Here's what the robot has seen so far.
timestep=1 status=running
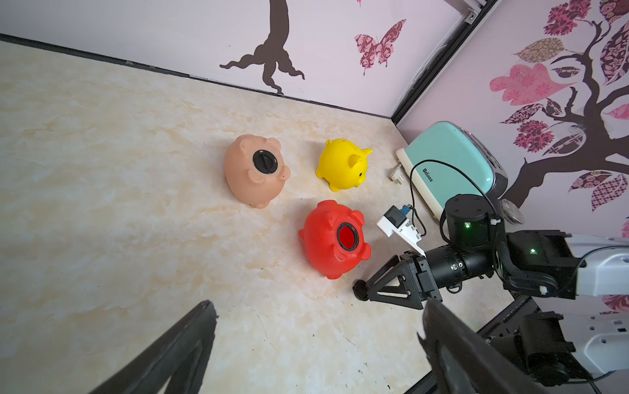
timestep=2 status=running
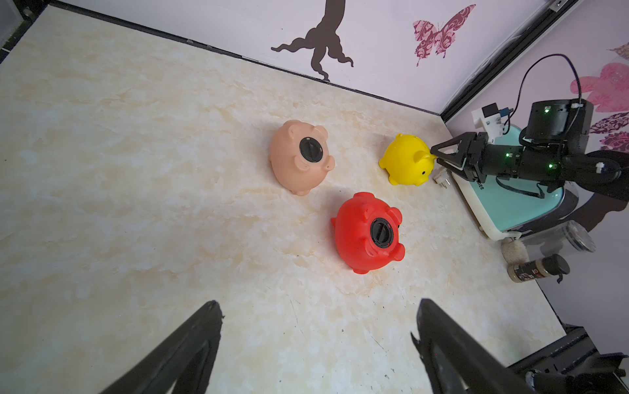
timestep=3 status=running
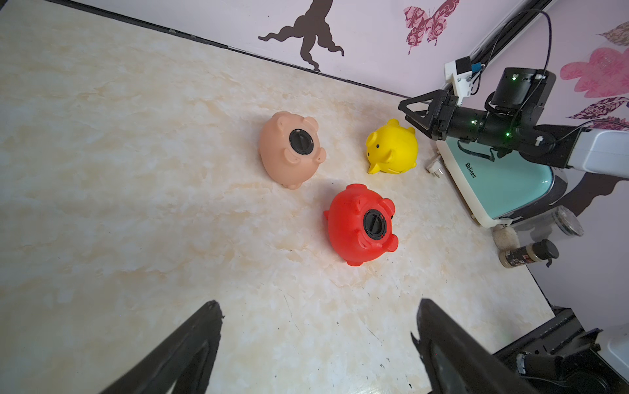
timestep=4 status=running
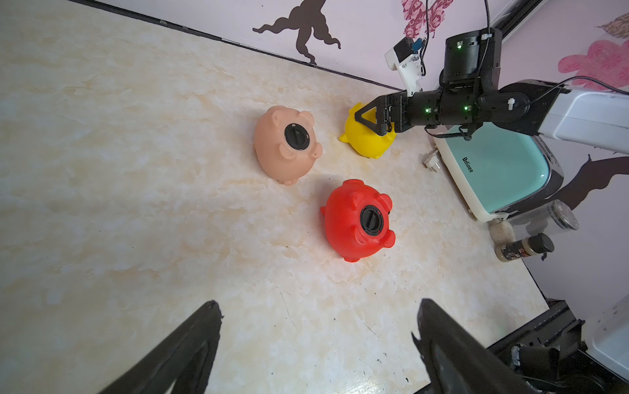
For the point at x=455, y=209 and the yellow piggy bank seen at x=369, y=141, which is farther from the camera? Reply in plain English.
The point at x=455, y=209 is the more distant one.
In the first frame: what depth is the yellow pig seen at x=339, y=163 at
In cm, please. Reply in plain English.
Close to 48.7 centimetres.
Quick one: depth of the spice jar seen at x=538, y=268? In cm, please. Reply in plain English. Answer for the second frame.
The spice jar seen at x=538, y=268 sits about 50.2 centimetres away.
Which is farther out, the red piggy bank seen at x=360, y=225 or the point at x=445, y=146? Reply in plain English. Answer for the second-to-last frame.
My answer is the point at x=445, y=146.
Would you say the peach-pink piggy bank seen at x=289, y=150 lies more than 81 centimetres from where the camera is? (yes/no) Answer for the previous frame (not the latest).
no
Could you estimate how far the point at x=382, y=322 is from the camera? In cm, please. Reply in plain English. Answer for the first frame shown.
Roughly 39.7 centimetres.
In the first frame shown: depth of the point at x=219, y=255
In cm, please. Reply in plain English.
I'd estimate 34.7 centimetres.
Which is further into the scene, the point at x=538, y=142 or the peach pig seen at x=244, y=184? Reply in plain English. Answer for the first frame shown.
The point at x=538, y=142 is the more distant one.
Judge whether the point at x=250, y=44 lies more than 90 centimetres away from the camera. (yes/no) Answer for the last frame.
no
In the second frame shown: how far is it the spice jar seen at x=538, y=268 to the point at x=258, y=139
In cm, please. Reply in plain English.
roughly 68.3 centimetres
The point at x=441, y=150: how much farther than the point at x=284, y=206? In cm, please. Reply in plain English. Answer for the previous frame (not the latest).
About 26.6 centimetres.
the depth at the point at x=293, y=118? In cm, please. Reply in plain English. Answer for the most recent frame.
It's 35.1 centimetres away.
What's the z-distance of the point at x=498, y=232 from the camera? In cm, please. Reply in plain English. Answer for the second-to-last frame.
57.4 centimetres or so.
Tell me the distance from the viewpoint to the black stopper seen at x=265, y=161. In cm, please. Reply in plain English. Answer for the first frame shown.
About 36.8 centimetres.
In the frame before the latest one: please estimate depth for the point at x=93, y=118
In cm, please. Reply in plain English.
I'd say 33.7 centimetres.
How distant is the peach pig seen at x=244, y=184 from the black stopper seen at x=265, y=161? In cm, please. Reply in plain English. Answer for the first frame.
Looks like 4.8 centimetres.
